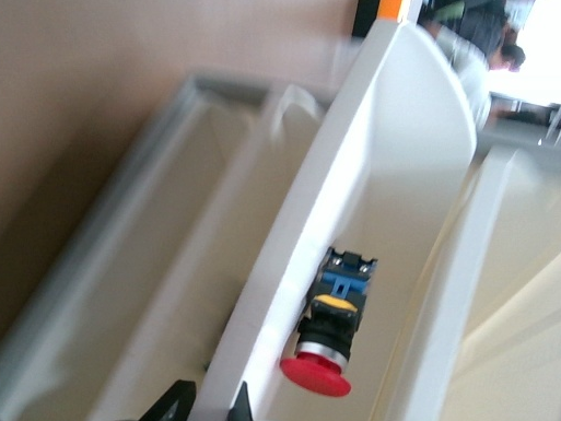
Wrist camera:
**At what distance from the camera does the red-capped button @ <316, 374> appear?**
Approx. 20.9 cm.

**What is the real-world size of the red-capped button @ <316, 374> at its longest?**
Approx. 3.5 cm.

